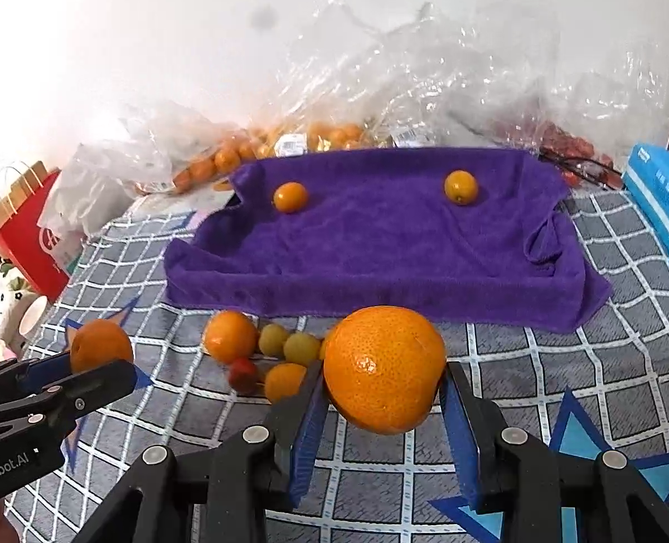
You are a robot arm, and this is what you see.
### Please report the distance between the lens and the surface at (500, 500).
about 5.7 centimetres

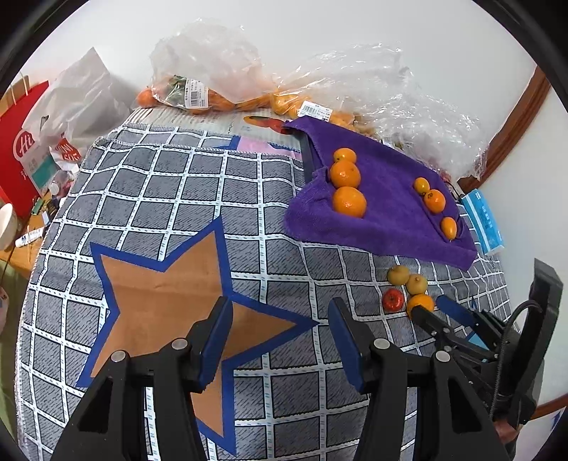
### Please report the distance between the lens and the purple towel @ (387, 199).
about 29.4 centimetres

